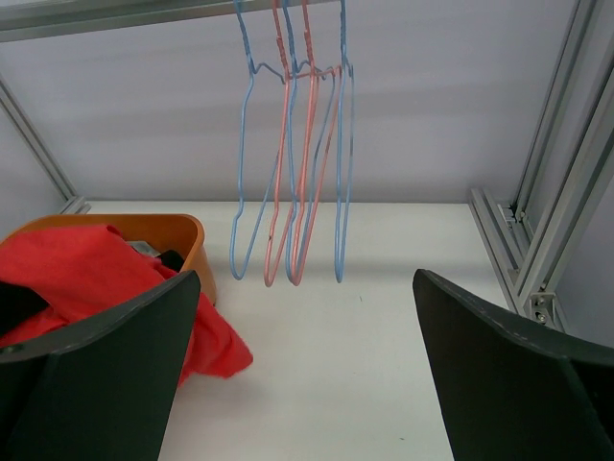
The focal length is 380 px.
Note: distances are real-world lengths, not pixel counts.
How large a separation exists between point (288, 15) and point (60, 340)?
28.26 inches

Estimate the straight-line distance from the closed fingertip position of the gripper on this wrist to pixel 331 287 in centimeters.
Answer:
56.9

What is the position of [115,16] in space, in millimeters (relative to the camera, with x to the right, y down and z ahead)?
(-198, -225, 382)

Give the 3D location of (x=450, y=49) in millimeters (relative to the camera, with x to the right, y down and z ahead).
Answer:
(256, -335, 668)

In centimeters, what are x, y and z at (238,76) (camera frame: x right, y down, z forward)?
(-14.3, -32.5, 76.3)

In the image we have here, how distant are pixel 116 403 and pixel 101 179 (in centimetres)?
107.4

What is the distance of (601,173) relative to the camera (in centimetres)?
41.8

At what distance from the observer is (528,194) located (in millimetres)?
819

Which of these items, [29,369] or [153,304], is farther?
[153,304]

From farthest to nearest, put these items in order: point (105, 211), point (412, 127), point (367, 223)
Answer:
point (105, 211) > point (367, 223) > point (412, 127)

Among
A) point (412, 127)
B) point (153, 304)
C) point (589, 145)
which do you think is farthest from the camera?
point (412, 127)

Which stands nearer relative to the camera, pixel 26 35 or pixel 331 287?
pixel 26 35

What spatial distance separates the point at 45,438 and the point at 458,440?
0.103 metres

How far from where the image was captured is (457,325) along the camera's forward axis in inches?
4.26

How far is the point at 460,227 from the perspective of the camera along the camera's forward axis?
0.791 metres

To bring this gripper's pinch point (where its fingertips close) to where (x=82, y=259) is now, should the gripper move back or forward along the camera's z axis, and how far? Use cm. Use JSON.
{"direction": "forward", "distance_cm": 13.3}

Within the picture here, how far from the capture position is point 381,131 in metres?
0.790

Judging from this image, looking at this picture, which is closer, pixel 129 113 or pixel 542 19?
pixel 542 19

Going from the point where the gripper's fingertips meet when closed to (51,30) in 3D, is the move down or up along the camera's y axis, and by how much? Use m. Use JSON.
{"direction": "up", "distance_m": 0.237}

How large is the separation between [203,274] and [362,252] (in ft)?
1.054

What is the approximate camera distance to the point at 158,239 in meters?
0.697

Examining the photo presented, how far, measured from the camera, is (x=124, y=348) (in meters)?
0.091

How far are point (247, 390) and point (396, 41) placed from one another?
650 mm

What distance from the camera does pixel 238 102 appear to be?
79.9 cm

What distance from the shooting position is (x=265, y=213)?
0.904 m

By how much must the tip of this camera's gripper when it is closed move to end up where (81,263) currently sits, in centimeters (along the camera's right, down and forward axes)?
(-17.1, 0.4, 13.3)

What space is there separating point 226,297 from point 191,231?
149 mm
